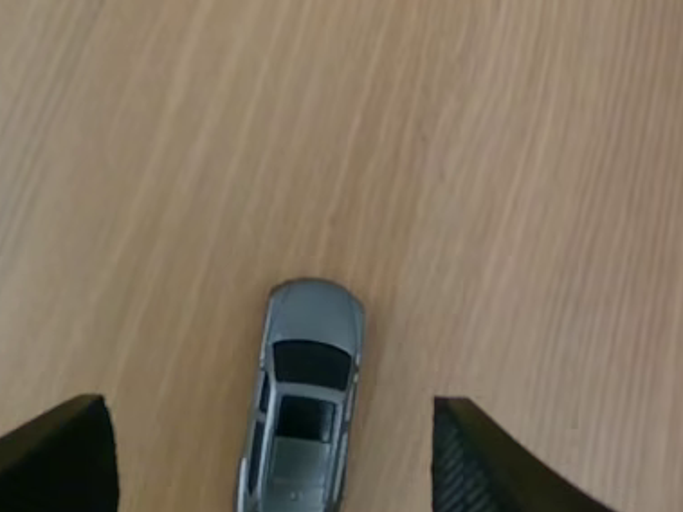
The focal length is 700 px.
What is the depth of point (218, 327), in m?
0.191
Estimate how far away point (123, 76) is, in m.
0.202
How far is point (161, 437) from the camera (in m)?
0.183
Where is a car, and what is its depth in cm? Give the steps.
Pixel: (289, 487)
Edge pixels: (251, 407), (351, 422)
Span in pixels = sqrt((351 - 251)^2 + (422 - 407)^2) = 101 px
Actual span ≈ 2.5 cm
Depth = focal length * actual span / span in pixels = 700 * 2.5 / 101 = 17.3 cm
